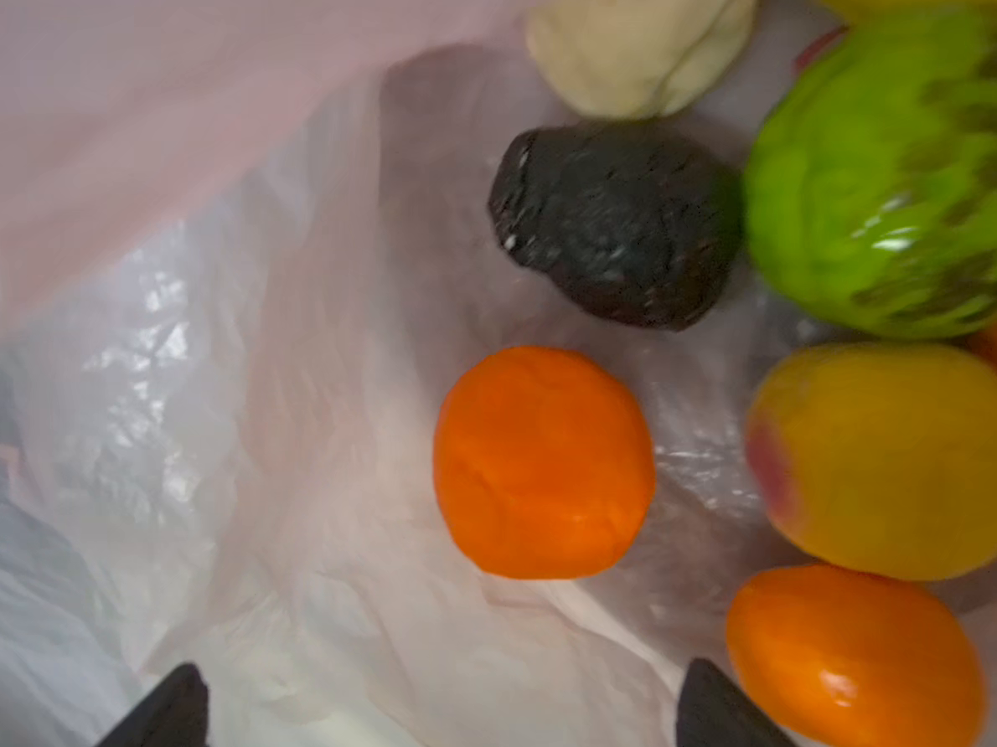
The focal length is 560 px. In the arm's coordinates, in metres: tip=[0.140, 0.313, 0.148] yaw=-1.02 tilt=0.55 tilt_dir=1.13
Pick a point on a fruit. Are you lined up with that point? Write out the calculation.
Fruit: at (542, 464)
Going straight down, the gripper lands at: (526, 553)
Gap right in the image ≈ 0.004 m
Gap up in the image ≈ 0.024 m
Image right, in the arm's axes = (cos(yaw), sin(yaw)) = (cos(-1.02), sin(-1.02)) = (0.523, -0.852)
Image up, in the arm's axes = (-sin(yaw), cos(yaw)) = (0.852, 0.523)
Move = gap right * image right + gap up * image up = 0.004 * (0.523, -0.852) + 0.024 * (0.852, 0.523) = (0.023, 0.009) m
Goal = tip + move = (0.140, 0.313) + (0.023, 0.009) = (0.163, 0.322) m
Length of the move = sqrt(0.023^2 + 0.009^2) = 0.025 m
Lined up (within 0.02 m)? 0.025 >= 0.02, so no
